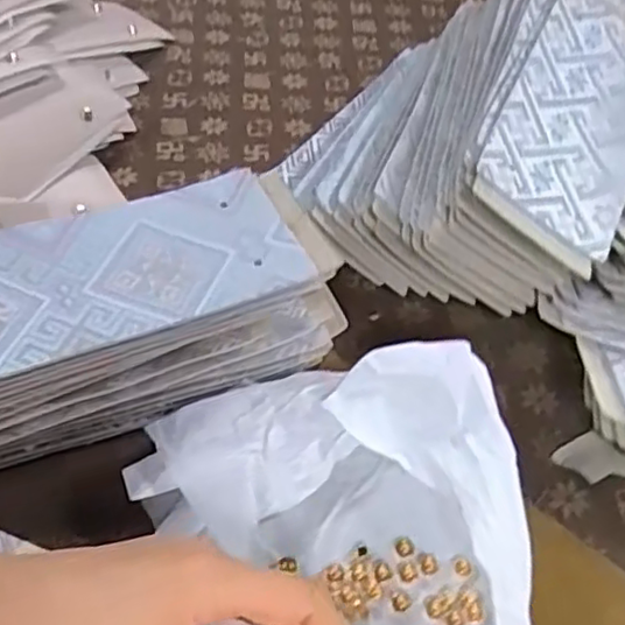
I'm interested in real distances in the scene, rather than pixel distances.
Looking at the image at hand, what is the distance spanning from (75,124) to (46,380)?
28.1cm

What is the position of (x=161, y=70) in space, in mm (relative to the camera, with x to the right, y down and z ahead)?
(-133, -211, 663)

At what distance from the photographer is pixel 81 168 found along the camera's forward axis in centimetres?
55.1

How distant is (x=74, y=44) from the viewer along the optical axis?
0.607 m

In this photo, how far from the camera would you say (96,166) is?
0.558 metres

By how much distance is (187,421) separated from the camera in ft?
1.233

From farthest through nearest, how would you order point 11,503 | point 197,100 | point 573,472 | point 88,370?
1. point 197,100
2. point 573,472
3. point 11,503
4. point 88,370

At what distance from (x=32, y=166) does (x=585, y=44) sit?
1.302 feet

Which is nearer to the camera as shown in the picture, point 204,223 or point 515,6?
point 204,223

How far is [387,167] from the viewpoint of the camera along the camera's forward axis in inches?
19.99

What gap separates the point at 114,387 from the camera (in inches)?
14.57

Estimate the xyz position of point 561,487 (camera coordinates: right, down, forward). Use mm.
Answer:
(135, 96, 423)

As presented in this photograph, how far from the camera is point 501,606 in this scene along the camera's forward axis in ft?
1.100

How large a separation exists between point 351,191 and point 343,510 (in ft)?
0.706

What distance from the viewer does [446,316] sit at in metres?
0.497

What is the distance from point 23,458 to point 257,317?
145 millimetres

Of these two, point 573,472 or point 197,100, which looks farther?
point 197,100

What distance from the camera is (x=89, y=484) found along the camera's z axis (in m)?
0.402

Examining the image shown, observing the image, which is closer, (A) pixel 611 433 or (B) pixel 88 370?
(B) pixel 88 370

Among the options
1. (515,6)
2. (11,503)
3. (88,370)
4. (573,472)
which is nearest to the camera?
(88,370)

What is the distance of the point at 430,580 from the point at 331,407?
0.315 feet

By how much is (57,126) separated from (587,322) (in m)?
0.386

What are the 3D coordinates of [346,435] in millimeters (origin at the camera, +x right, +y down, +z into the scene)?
(18, 65, 398)
